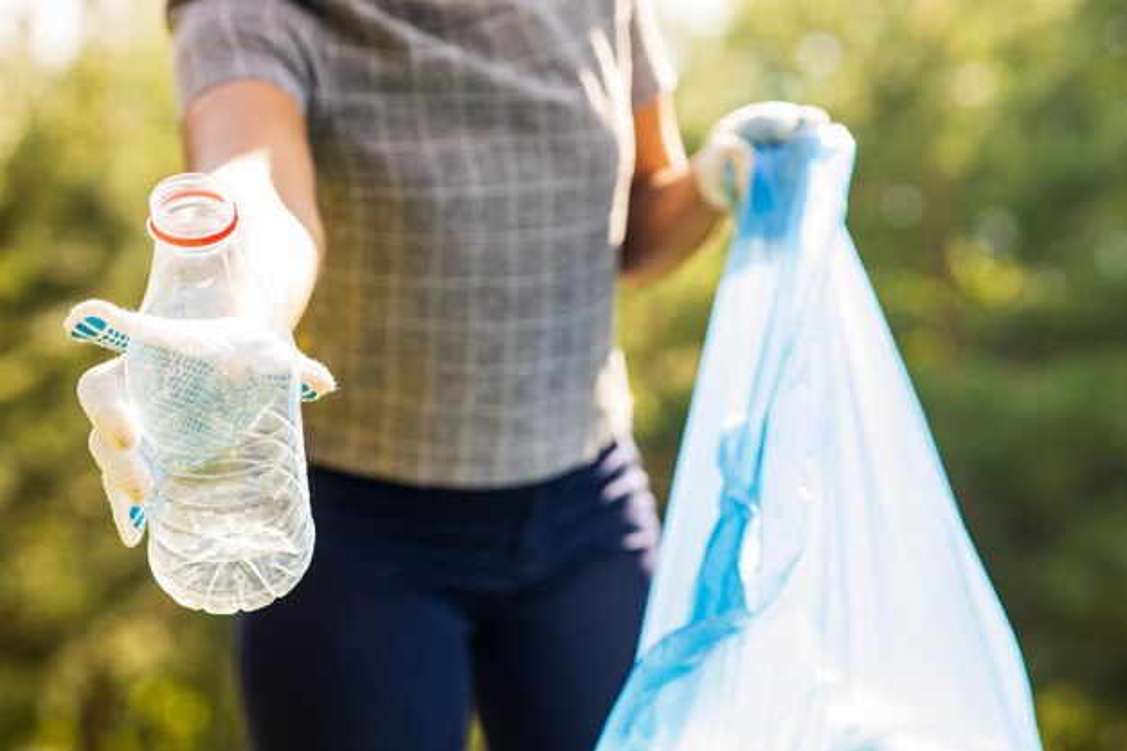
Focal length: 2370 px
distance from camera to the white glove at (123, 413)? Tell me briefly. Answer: Around 0.99 m.
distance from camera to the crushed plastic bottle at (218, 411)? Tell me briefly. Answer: Around 1.02 m.
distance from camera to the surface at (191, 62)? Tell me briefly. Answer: Around 1.23 m.
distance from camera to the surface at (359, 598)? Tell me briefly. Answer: Around 1.33 m.
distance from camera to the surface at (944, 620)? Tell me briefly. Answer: Around 1.32 m.
